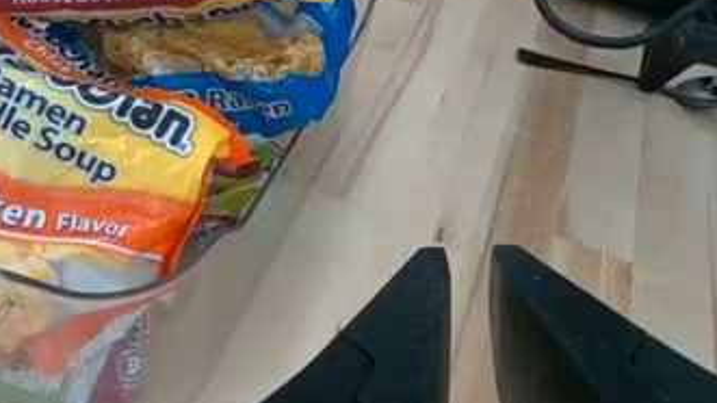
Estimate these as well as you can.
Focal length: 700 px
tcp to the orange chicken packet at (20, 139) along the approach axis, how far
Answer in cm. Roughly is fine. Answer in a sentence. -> Looking down the gripper's axis, the fingertips are behind the orange chicken packet at (20, 139) by 12 cm.
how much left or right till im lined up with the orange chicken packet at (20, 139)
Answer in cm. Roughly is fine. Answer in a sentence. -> With respect to the gripper tips, the lateral displacement of the orange chicken packet at (20, 139) is 14 cm to the left.
